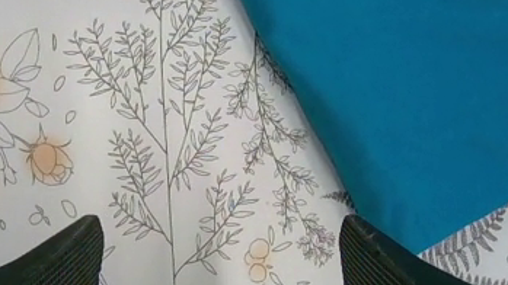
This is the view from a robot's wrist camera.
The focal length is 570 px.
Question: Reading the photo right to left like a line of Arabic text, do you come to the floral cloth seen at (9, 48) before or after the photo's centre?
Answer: after

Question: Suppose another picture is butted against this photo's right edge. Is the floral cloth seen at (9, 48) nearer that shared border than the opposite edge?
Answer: no

